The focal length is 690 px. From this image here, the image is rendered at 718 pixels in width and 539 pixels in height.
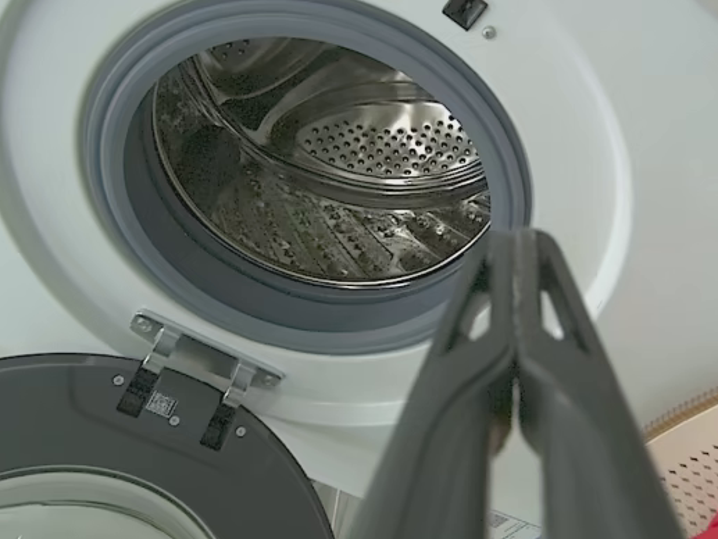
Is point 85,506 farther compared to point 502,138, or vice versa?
point 85,506

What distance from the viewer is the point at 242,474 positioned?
0.64m

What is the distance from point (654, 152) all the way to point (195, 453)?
1.491 ft

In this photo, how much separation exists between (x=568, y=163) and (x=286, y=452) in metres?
0.38

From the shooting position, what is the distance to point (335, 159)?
2.954 ft

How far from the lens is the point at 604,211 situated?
19.67 inches

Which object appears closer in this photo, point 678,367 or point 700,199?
point 700,199

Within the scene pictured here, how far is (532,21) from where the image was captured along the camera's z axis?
1.359ft

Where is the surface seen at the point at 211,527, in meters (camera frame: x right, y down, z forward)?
(-0.118, 0.210, 0.615)

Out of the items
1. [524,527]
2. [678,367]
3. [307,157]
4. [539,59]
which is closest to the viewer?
[539,59]

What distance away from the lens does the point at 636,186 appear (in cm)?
46.3

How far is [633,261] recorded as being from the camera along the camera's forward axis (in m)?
0.51

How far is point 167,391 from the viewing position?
2.125 feet

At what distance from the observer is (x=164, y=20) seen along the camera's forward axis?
1.540 ft

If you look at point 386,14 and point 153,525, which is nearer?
point 386,14

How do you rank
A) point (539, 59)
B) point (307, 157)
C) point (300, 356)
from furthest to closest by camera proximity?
point (307, 157)
point (300, 356)
point (539, 59)

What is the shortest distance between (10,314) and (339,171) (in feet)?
1.29

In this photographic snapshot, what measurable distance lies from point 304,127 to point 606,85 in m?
0.54

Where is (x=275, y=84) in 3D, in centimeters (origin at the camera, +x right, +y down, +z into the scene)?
(-10.4, -23.4, 88.3)

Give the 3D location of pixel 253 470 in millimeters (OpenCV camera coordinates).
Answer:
(-90, 175, 650)

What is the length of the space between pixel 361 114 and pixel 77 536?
0.55 metres

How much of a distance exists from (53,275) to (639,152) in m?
0.49

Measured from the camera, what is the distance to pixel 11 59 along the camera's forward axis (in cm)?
50.6
